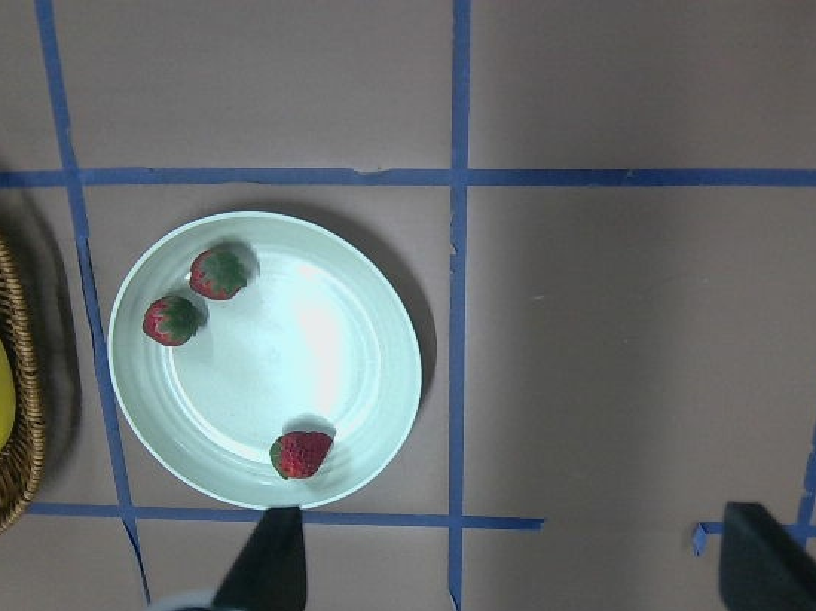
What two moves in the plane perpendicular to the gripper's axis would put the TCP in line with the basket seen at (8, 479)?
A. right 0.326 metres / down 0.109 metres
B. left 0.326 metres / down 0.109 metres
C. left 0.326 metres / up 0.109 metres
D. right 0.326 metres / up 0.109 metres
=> B
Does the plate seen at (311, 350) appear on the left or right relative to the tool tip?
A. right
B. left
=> B
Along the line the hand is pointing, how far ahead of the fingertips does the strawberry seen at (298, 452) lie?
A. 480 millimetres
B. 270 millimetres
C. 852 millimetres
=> B
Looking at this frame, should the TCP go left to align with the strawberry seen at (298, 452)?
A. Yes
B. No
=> A
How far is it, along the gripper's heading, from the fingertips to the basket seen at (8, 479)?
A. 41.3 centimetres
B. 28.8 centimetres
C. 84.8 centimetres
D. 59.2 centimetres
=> B
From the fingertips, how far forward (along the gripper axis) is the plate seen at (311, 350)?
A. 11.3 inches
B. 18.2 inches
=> A
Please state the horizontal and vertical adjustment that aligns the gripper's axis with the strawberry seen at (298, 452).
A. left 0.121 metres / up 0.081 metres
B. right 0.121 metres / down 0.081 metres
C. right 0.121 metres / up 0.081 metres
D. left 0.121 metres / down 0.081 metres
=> D
